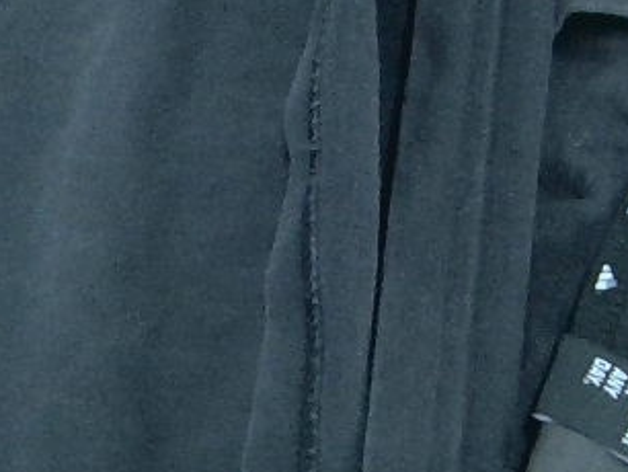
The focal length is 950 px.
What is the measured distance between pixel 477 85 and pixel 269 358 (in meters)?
0.086

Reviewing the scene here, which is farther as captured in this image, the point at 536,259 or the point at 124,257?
the point at 124,257

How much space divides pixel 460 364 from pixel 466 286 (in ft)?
0.062

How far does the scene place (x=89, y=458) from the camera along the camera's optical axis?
0.237 metres

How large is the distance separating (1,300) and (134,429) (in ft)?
0.180

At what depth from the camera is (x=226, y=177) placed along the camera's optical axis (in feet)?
0.828

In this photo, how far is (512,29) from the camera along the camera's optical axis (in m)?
0.242

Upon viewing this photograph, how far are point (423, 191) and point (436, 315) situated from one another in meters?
0.032

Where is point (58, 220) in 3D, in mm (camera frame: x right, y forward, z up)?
(-70, 259, 4)

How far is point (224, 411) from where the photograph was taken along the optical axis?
0.770ft

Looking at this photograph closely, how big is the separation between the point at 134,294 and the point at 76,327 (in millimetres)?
18

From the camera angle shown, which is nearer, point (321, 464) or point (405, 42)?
point (321, 464)

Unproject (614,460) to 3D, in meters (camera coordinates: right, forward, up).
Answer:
(0.065, 0.206, -0.049)

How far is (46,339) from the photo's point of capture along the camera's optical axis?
25.0 centimetres

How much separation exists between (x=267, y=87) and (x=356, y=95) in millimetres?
35

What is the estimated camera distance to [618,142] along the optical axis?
8.97 inches

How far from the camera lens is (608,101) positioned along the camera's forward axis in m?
0.231

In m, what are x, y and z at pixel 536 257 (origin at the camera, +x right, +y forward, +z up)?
(0.053, 0.227, -0.005)

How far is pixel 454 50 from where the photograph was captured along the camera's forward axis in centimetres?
24.5

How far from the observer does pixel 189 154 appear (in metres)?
0.256
